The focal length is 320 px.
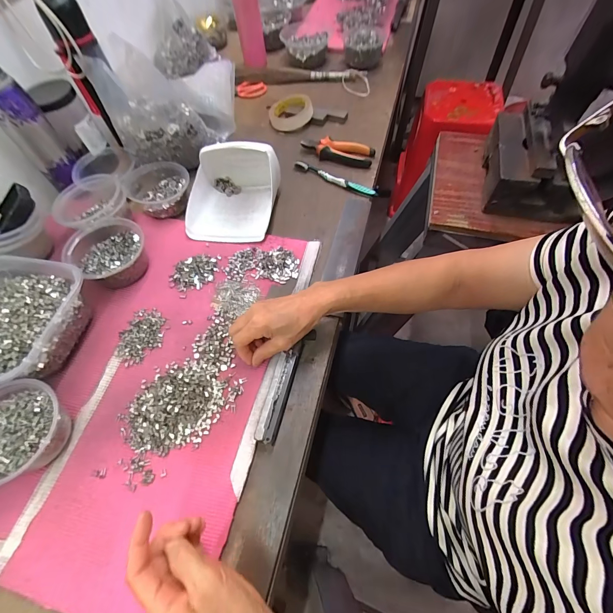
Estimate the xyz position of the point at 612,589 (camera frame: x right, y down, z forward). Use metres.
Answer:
(0.164, 0.151, 0.169)

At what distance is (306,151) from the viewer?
2.192ft

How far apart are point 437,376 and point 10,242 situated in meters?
0.727

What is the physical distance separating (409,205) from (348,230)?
1.507 ft

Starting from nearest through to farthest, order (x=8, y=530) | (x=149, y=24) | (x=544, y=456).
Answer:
(x=544, y=456), (x=8, y=530), (x=149, y=24)

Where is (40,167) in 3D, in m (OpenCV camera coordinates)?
(-0.485, -0.253, 0.576)

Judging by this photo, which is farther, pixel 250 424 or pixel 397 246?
pixel 397 246

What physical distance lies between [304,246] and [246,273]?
0.108 meters

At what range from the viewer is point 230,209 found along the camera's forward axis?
23.47 inches

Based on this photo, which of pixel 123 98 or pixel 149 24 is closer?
pixel 123 98

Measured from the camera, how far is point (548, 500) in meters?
0.222

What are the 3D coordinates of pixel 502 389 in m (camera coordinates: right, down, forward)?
(0.197, 0.083, 0.317)

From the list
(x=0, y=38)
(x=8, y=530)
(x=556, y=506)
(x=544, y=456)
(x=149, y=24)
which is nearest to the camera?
(x=556, y=506)

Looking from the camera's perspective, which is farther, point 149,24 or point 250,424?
point 149,24

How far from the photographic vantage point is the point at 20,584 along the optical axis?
0.332 meters

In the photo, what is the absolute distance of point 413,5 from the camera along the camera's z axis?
1.024m

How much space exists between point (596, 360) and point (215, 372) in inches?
15.80

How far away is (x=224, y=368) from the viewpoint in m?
0.436

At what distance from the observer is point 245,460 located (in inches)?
15.00

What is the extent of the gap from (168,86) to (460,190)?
0.609 metres

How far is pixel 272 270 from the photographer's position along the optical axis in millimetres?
507

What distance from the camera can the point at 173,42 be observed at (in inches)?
30.88

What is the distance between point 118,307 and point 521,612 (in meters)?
0.562
